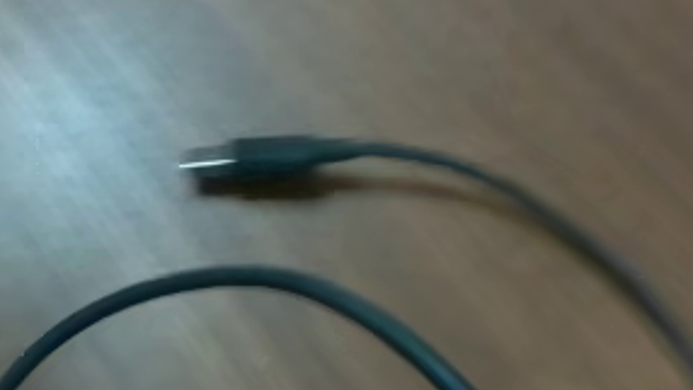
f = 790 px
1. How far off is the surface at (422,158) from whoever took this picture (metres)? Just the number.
0.250
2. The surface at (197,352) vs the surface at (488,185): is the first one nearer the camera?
Yep
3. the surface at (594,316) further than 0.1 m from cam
Yep
